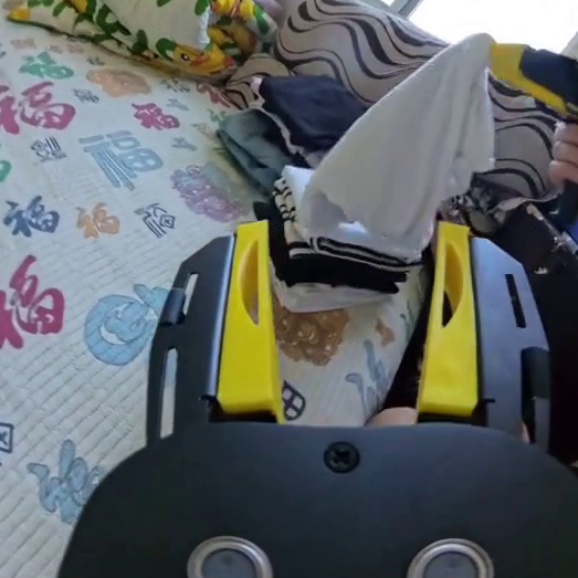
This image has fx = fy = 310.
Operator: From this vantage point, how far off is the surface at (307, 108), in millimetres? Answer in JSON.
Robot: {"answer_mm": 629}
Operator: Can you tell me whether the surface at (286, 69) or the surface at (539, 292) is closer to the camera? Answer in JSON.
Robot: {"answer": "surface at (539, 292)"}
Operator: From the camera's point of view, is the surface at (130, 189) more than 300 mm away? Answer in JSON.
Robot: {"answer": true}
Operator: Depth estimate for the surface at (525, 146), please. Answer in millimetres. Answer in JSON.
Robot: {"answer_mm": 625}
